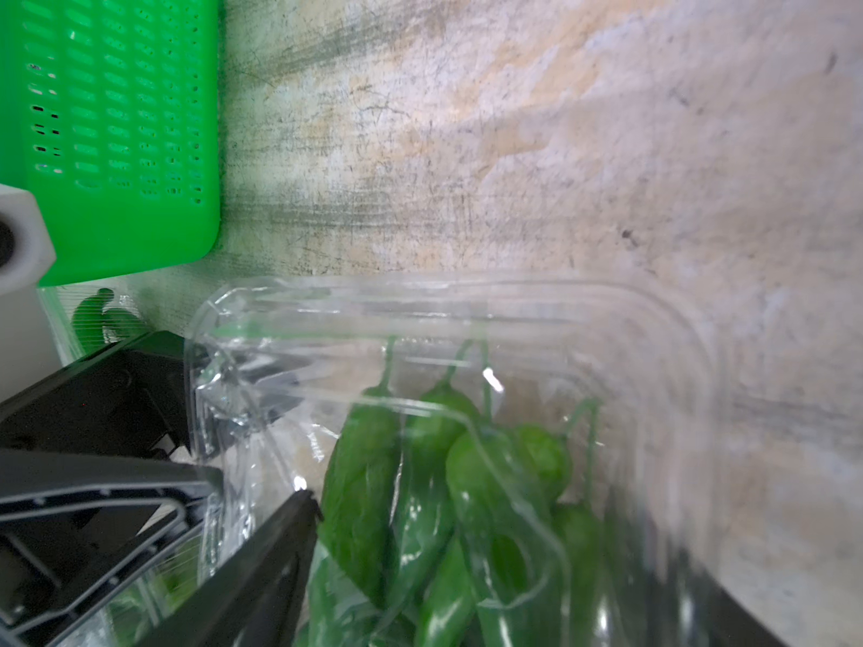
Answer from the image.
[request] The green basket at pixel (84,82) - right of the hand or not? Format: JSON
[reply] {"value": false}
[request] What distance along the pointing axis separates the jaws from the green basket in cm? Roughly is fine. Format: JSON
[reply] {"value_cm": 12}
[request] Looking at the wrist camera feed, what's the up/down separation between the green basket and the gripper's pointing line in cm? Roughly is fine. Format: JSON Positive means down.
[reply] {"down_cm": -10}
